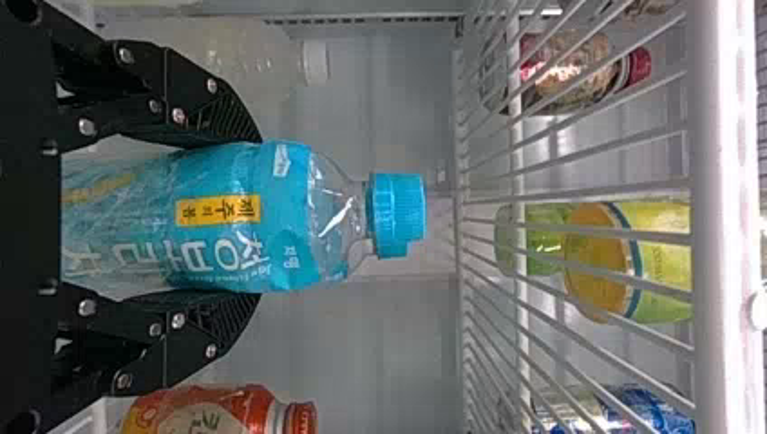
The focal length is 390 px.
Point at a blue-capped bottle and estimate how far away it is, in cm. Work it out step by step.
Location: (217, 217)
Edges: (241, 144), (245, 292)
Span in the image = √((245 - 241)² + (292 - 144)²) = 148 px
Actual span ≈ 6.0 cm
Distance = focal length × actual span / span in the image = 390 × 6.0 / 148 = 15.8 cm
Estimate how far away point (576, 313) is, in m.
0.46
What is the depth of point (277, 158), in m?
0.15
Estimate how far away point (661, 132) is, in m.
0.12
